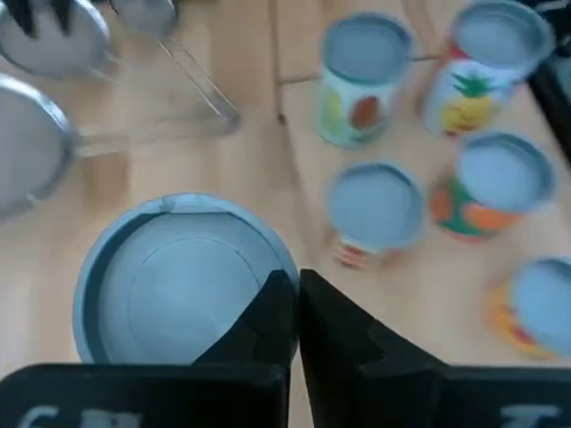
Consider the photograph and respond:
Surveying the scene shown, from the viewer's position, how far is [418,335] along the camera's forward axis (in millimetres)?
276

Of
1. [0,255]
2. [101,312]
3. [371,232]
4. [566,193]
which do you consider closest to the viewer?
[101,312]

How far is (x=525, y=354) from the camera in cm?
27.0

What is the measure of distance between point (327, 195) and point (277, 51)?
0.25 metres

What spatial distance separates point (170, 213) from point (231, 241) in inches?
0.80

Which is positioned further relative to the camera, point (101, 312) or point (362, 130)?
point (362, 130)

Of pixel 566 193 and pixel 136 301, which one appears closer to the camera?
pixel 136 301

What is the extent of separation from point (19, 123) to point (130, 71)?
131mm

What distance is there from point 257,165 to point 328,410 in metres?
0.32

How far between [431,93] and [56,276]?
36.5 centimetres

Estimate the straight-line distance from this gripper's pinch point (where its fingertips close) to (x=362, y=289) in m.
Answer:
0.19

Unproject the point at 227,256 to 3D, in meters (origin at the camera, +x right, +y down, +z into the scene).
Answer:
(-0.018, 0.013, 0.115)

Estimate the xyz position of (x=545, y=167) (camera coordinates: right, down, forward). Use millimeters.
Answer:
(172, -31, 269)

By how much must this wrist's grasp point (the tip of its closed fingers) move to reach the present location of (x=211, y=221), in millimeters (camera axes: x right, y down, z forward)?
(-24, -18, 5)

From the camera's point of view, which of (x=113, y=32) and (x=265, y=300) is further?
(x=113, y=32)

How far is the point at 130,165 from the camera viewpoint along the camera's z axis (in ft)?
1.26

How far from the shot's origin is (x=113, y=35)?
1.487 feet

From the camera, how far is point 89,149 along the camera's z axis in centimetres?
39.2

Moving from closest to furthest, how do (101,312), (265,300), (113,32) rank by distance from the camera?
(265,300) → (101,312) → (113,32)

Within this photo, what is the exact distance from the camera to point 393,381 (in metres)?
0.05

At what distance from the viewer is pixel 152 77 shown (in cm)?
42.7

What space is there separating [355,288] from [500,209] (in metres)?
0.11

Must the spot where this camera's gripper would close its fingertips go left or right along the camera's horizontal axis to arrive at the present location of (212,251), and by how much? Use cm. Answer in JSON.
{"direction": "left", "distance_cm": 2.4}

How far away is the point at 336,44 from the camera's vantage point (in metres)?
0.28

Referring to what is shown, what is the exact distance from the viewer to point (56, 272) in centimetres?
34.0

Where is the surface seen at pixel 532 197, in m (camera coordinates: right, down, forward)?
(0.159, -0.010, 0.261)

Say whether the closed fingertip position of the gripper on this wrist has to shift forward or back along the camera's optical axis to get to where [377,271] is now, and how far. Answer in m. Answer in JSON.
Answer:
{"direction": "forward", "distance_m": 0.185}
